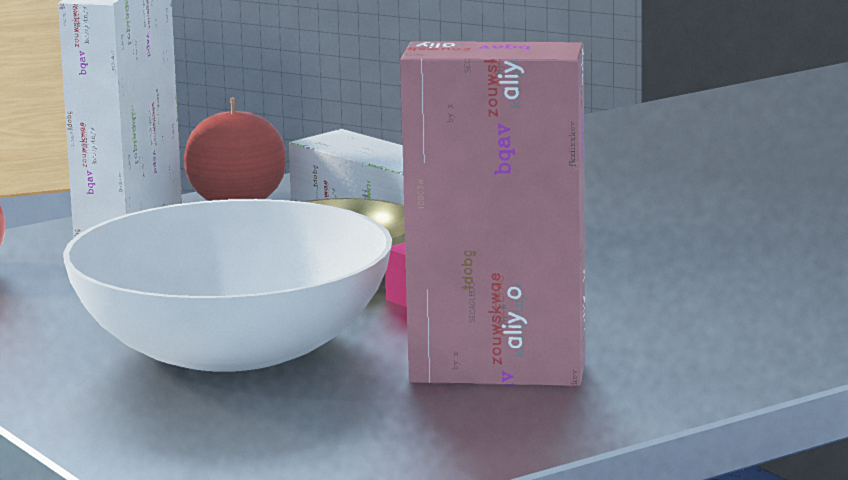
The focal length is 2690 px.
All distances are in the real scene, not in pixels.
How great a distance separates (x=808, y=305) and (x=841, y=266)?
7.5cm

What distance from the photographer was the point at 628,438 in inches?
51.84

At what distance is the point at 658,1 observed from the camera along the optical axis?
3.653 m

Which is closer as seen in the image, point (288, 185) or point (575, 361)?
point (575, 361)

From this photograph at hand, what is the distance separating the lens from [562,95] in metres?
1.342

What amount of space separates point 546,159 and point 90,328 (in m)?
0.298

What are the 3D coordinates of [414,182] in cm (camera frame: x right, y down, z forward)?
(-0.5, -2.9, 136.5)

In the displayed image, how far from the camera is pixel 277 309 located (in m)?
1.367

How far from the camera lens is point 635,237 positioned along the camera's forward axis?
163.2 centimetres

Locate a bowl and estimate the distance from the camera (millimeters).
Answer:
(228, 266), 1518 millimeters

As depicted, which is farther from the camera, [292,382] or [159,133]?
[159,133]

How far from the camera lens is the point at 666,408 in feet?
4.444

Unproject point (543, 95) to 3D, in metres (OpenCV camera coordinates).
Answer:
(0.060, -0.072, 1.343)

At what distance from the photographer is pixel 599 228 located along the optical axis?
65.00 inches

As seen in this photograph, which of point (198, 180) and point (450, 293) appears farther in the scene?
point (198, 180)

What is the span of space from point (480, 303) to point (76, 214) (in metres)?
0.347

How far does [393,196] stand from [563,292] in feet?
0.968

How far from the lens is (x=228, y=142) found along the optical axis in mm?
1680
